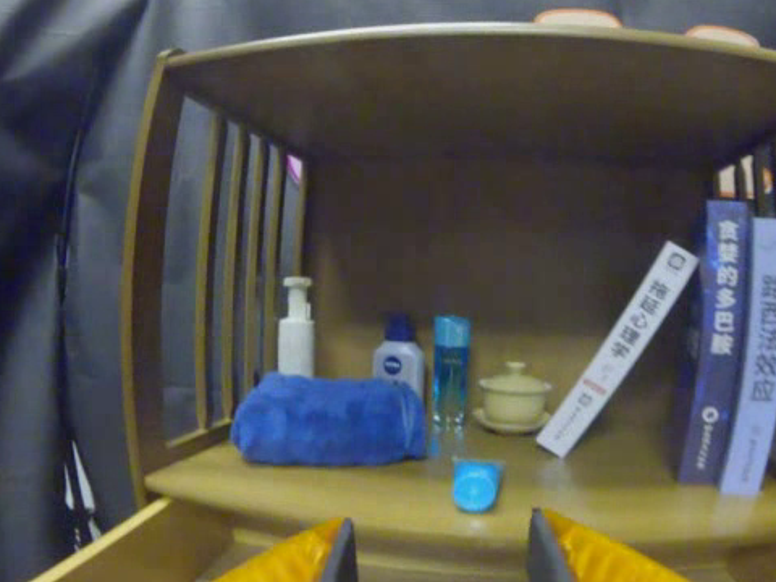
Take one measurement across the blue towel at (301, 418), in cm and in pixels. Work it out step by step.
Actual size ≈ 16.4 cm
Opposite edges: (235, 418), (424, 418)
Size in the image = 424 - 235 = 189 px
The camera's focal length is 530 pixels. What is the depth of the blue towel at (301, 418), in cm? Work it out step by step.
Depth = focal length × actual size / size in the image = 530 × 16.4 / 189 = 46.0 cm
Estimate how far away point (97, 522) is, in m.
0.687
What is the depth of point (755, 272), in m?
0.355
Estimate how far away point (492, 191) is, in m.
0.649
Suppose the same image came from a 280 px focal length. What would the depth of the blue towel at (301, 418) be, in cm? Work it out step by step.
Depth = focal length × actual size / size in the image = 280 × 16.4 / 189 = 24.3 cm
